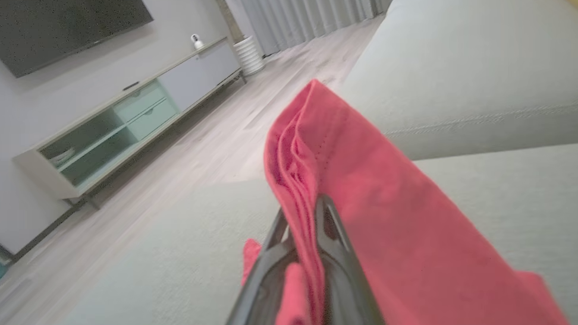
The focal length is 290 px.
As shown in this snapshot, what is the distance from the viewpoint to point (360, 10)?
132.62 inches

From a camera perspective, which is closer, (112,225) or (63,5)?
(112,225)

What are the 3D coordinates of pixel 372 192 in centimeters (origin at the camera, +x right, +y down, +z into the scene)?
(3.7, 1.3, 12.6)

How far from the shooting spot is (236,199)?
487 millimetres

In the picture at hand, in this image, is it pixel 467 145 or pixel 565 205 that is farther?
pixel 467 145

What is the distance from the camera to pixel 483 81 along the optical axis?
46.8cm

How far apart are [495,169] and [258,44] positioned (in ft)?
13.957

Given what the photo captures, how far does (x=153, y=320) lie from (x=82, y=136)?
2079 millimetres

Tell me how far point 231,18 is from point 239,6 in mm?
569

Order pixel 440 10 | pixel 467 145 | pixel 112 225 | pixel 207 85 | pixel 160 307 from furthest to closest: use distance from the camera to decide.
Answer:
pixel 207 85
pixel 112 225
pixel 440 10
pixel 467 145
pixel 160 307

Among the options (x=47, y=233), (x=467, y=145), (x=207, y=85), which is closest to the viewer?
(x=467, y=145)

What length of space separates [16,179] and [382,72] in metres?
2.177

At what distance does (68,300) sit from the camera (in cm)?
115.7

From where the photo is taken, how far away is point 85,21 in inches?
85.71

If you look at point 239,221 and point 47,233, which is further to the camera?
point 47,233

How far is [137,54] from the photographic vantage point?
8.353 feet

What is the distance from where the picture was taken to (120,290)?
1.329ft

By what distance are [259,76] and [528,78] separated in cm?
301.6

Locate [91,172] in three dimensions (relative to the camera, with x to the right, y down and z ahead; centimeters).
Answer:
(-129.8, 6.4, 197.5)

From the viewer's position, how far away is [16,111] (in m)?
1.833

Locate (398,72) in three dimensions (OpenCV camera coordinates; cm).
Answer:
(23.4, -19.1, 62.3)

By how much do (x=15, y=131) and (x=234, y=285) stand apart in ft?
7.283

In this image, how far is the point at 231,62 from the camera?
3096 millimetres
